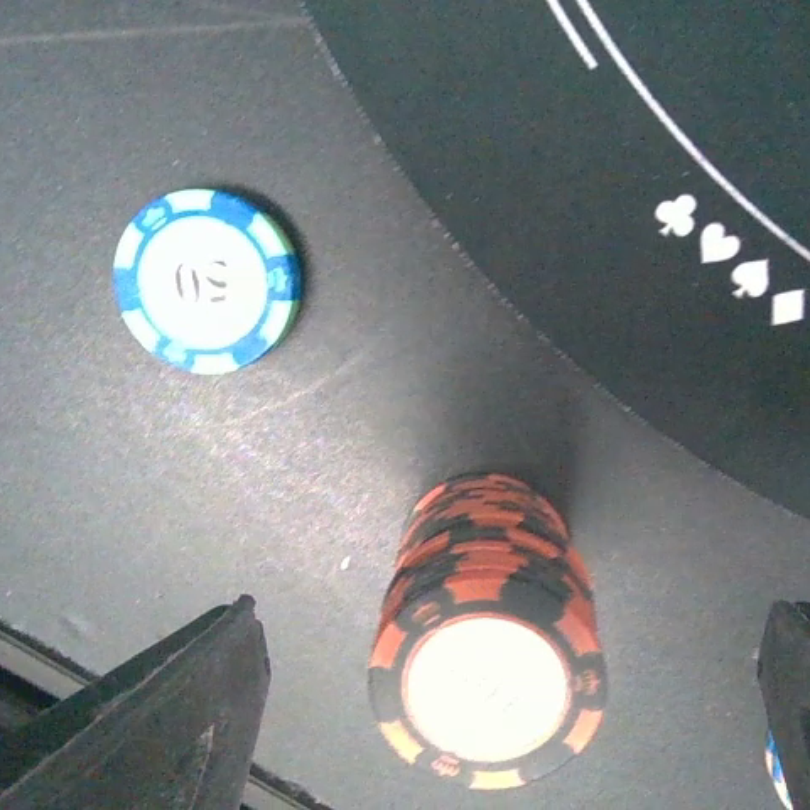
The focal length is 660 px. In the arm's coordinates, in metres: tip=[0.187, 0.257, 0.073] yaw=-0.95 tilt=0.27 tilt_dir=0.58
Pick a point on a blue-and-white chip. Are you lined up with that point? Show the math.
Blue-and-white chip: pixel (205, 265)
Going straight down, the gripper lands at: (514, 604)
Gap right in the image ≈ -0.066 m
Gap up in the image ≈ 0.055 m
Image right, in the arm's axes = (cos(yaw), sin(yaw)) = (cos(-0.95), sin(-0.95)) = (0.582, -0.813)
Image up, in the arm's axes = (-sin(yaw), cos(yaw)) = (0.813, 0.582)
Move = gap right * image right + gap up * image up = -0.066 * (0.582, -0.813) + 0.055 * (0.813, 0.582) = (0.006, 0.086) m
Target = tip + move = (0.187, 0.257) + (0.006, 0.086) = (0.193, 0.343) m
Length of the move = sqrt(0.006^2 + 0.086^2) = 0.086 m
Lined up (within 0.02 m)? 0.086 >= 0.02, so no
